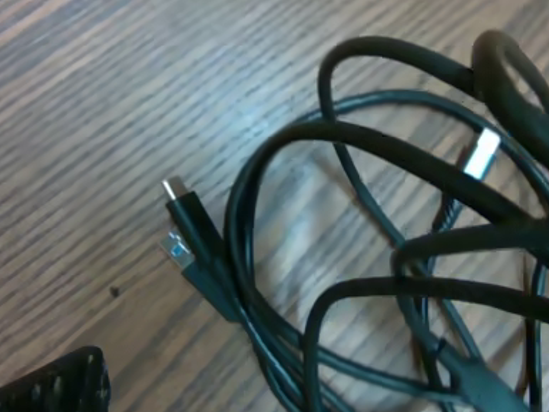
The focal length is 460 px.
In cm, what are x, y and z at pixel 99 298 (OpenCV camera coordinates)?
(-6.0, 3.2, 17.0)

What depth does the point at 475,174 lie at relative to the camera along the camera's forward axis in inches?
7.05

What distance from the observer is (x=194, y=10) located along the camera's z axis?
6.93 inches

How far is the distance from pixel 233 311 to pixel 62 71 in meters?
0.103

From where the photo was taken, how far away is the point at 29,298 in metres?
0.169

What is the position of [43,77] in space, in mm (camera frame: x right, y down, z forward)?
(-79, -44, 172)

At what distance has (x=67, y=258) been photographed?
17.0cm

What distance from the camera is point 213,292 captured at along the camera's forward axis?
17.1 cm

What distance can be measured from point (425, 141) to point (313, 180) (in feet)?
0.158

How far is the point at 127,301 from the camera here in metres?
0.171

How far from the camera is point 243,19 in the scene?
17.7 cm

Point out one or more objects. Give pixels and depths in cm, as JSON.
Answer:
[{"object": "dark plug", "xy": [176, 193], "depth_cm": 17.3}, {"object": "silver-tipped plug", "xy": [481, 151], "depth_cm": 18.0}]

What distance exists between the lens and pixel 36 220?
0.170m

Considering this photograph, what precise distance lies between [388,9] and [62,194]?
14.0 centimetres
